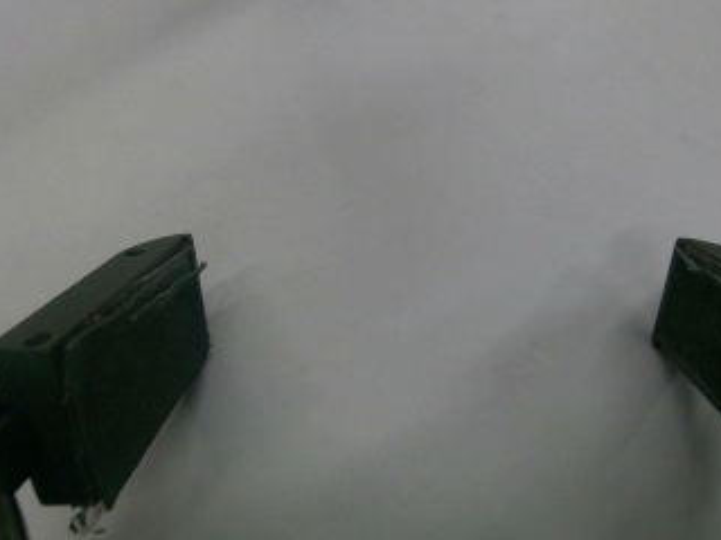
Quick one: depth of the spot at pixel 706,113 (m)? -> Around 0.119 m.
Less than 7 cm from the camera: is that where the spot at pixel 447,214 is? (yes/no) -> No.
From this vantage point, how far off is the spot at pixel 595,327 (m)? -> Around 0.099 m.
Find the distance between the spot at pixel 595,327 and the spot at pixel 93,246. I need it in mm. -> Around 110 mm.
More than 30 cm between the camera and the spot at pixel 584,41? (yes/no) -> No.
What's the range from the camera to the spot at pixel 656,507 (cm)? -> Around 8.4 cm.
